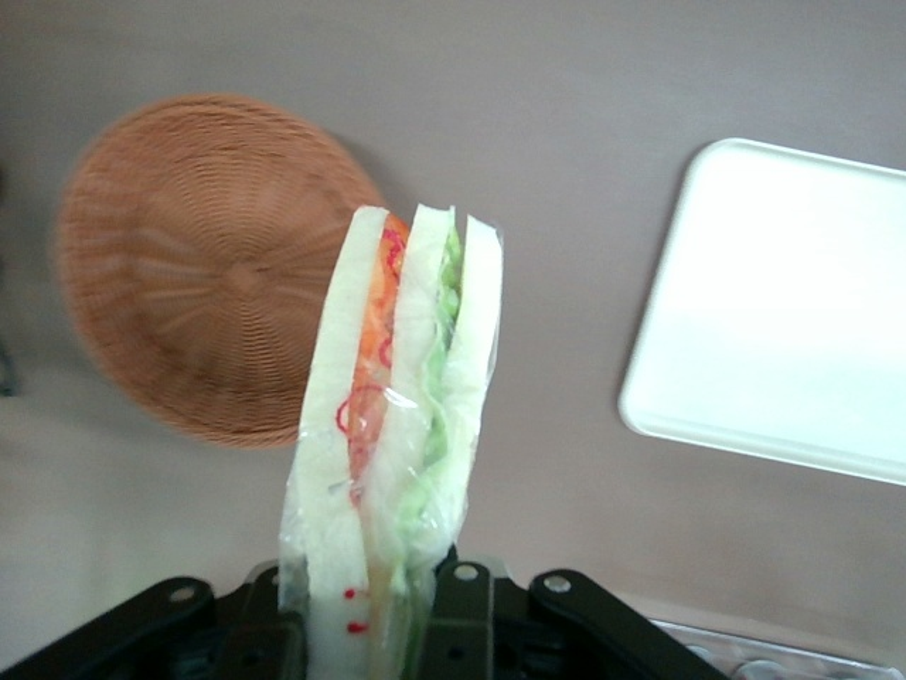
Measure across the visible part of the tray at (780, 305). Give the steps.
Actual span ≈ 27.1 cm
Opposite edges: (759, 457), (818, 155)
Span in the image = √((818 - 759)² + (457 - 155)²) = 308 px
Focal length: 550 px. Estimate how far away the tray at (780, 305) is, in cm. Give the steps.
Distance = focal length · actual span / span in the image = 550 · 27.1 / 308 = 48.4 cm
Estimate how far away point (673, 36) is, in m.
0.423
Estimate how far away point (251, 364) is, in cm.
51.4
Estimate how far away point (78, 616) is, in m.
0.641
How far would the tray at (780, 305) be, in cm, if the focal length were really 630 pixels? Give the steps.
Distance = focal length · actual span / span in the image = 630 · 27.1 / 308 = 55.4 cm
